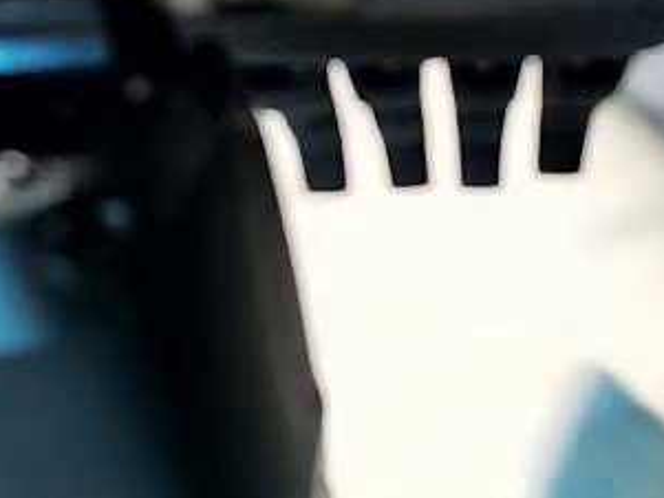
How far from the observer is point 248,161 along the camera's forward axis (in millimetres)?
84

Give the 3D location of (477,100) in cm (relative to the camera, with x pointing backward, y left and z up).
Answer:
(-10.8, -2.4, 2.5)

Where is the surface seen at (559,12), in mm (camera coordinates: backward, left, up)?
(-66, -24, 25)

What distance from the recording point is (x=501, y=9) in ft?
0.21

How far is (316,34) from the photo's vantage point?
2.91 inches

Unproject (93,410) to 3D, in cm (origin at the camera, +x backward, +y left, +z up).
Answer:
(-7.0, 2.2, -1.5)

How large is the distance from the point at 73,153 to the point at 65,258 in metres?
0.01

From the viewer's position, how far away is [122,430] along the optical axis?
7.2cm

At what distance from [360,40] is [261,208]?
0.085 ft

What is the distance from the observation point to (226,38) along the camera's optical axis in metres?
0.07

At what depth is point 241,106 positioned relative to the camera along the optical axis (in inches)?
3.27

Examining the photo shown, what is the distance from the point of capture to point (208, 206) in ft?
0.25

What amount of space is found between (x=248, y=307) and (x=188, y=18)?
0.113 ft

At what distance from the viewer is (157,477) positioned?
0.07 metres

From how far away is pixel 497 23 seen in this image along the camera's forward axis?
2.77 inches
